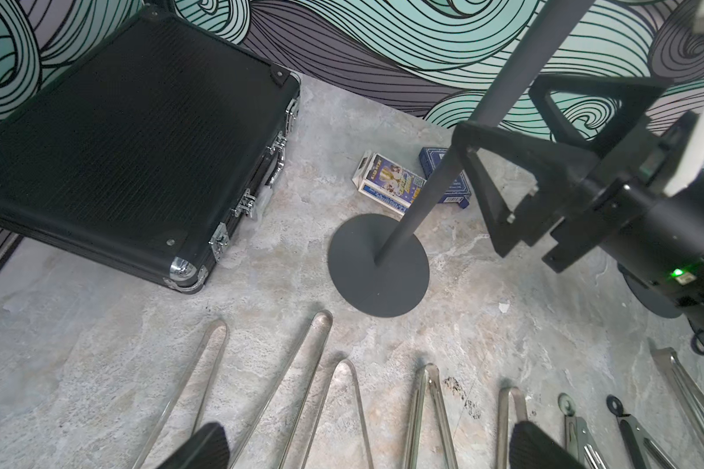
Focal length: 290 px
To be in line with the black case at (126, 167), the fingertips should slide 244 mm left.
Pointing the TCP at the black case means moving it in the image up.
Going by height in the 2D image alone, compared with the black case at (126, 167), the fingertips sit lower.
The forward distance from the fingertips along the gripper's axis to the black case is 245 mm.
